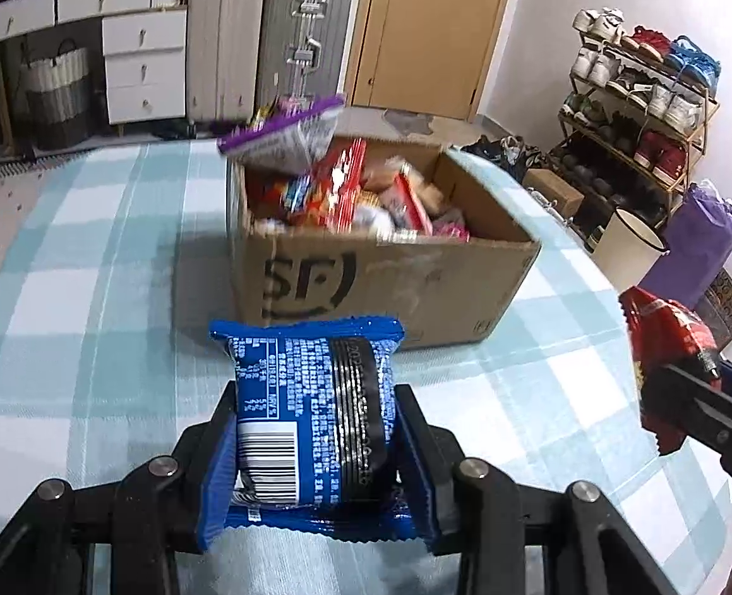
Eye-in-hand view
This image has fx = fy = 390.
point 243,414/point 551,201 closer to camera ... Point 243,414.
point 585,229 depth estimate ... 153.4 cm.
point 53,90 observed depth ... 102.3 cm.
point 53,90 → point 551,201 length ... 210.6 cm.
range point 243,414 to point 585,229 ... 179.7 cm.
point 440,244 depth ... 21.9 cm.
